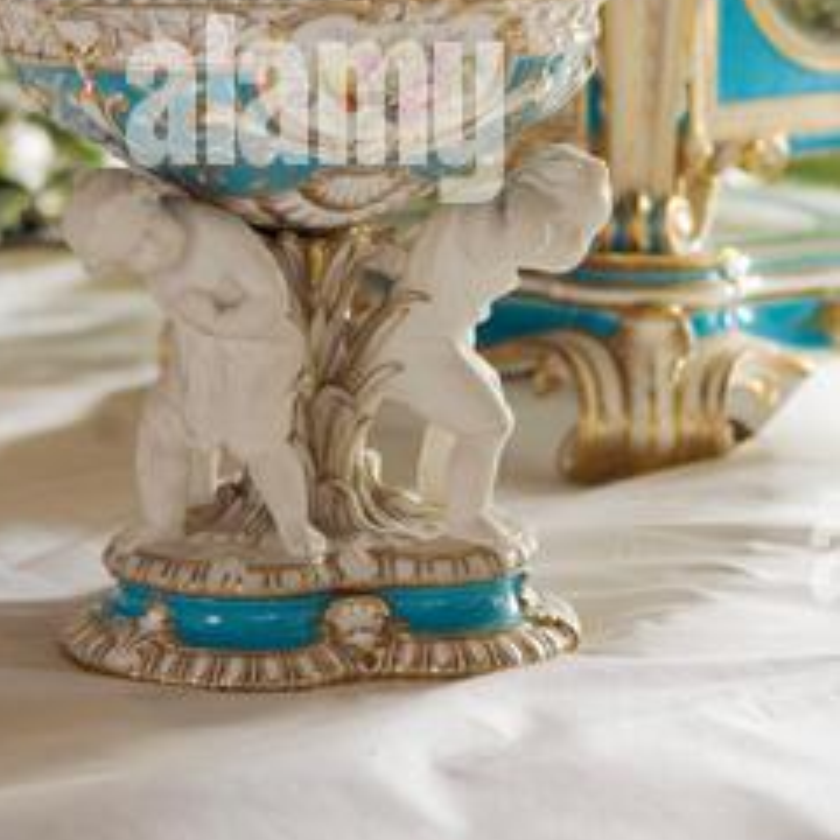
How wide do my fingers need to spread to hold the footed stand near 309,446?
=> About 0.12 m.
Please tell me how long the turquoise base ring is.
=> About 0.13 m.
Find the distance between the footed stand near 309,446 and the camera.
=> About 1.22 m.
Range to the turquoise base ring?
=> About 1.20 m.
